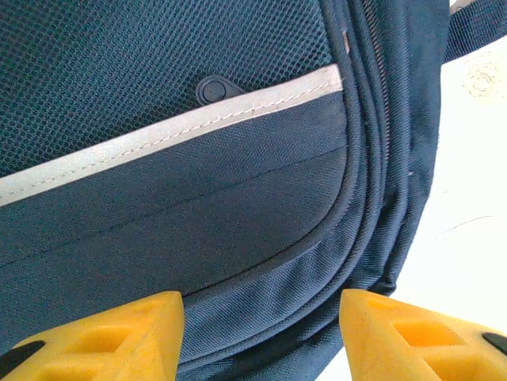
[request] How far above or below the gripper's pointing line does the bag at pixel (261,202) sit in the in-hand camera? (in millimeters)
[reply] Up by 15 mm
[request] How far above or below the gripper's pointing line does the navy strap at pixel (479,24) sit in the in-hand camera? (in millimeters)
[reply] Up by 81 mm
[request] The navy strap at pixel (479,24) is on the left or the right of the end effector?
[reply] Right
[request] What's the along-axis gap between the gripper tips and the bag at pixel (261,202)? (in millimeters)
[reply] 37 mm
